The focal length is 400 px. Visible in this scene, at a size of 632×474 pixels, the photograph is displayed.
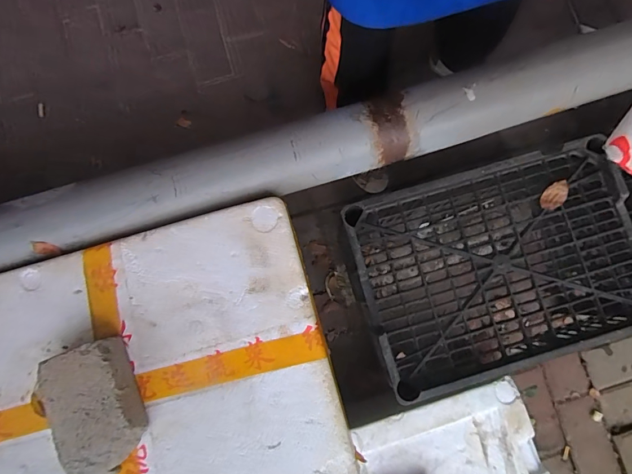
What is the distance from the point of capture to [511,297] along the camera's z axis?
26.34 inches

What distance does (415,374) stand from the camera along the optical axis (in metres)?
0.64

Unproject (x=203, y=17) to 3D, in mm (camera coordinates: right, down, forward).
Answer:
(-306, -603, 1109)

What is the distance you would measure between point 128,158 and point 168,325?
0.61m

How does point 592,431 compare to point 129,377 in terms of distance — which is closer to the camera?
point 129,377

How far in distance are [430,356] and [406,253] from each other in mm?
177

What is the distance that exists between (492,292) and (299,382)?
0.36 metres

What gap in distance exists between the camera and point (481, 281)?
2.203 feet

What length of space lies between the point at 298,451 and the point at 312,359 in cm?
12.7

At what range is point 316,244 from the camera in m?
0.98

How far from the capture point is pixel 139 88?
3.584ft

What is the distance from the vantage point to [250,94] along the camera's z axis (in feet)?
3.44

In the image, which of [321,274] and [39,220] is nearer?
[39,220]

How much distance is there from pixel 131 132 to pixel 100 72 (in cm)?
19.6

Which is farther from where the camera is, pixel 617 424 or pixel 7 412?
pixel 617 424

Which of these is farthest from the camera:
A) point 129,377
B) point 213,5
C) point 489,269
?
point 213,5

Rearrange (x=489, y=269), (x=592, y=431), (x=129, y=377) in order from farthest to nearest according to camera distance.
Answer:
(x=592, y=431)
(x=489, y=269)
(x=129, y=377)

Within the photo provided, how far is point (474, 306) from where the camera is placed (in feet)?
2.19

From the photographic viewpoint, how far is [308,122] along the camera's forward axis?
613mm

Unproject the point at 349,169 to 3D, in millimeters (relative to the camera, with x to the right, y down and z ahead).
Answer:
(55, -108, 640)

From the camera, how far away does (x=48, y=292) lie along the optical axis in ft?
2.05

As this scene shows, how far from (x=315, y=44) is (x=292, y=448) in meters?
0.92

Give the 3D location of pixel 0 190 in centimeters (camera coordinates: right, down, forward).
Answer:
(-85.1, -12.4, 111.3)
